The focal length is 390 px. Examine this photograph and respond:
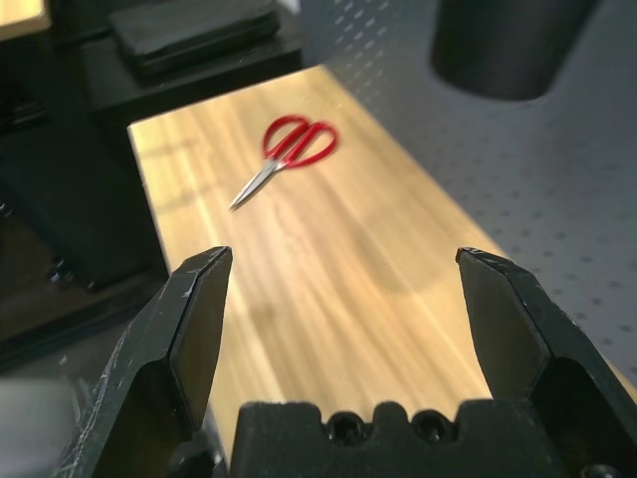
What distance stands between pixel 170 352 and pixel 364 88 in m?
0.457

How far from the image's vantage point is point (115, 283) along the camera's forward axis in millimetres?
1065

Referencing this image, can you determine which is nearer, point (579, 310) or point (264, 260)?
point (579, 310)

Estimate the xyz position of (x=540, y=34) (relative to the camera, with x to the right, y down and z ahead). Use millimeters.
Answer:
(89, -79, 152)

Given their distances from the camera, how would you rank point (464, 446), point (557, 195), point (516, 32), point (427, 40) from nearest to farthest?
1. point (464, 446)
2. point (516, 32)
3. point (557, 195)
4. point (427, 40)

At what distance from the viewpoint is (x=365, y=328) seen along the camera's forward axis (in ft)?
1.059

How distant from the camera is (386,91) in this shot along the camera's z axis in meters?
0.434

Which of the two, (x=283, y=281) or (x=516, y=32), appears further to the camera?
(x=283, y=281)

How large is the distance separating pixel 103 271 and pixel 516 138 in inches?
40.09

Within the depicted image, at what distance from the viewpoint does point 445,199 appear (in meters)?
0.401

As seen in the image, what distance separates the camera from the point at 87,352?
0.965 meters

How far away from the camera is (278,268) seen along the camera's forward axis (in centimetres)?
36.5

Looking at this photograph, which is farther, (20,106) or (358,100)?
(20,106)

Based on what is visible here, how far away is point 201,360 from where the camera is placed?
9.4 centimetres

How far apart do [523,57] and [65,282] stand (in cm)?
116.1

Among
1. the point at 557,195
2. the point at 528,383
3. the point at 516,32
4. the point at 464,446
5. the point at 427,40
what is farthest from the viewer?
the point at 427,40

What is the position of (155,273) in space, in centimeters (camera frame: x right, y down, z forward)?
(-44.2, 10.4, 109.2)

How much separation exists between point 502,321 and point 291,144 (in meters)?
0.408

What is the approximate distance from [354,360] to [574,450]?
24.0cm

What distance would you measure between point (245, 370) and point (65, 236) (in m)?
0.777

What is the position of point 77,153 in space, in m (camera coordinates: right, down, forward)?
(-0.457, -0.159, 0.750)

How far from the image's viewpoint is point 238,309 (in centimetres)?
34.0

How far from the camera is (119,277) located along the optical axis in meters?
1.056
